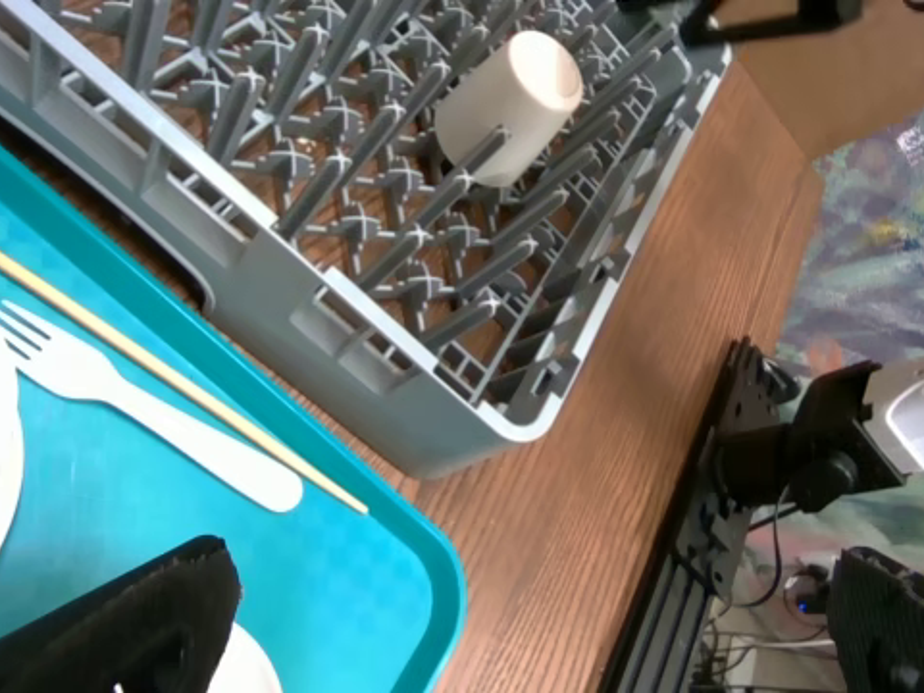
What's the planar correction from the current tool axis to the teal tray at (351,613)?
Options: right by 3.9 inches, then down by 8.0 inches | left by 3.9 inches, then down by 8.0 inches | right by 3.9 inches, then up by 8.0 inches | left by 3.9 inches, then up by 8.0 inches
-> left by 3.9 inches, then down by 8.0 inches
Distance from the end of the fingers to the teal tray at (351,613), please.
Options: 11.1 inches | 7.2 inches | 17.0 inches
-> 11.1 inches
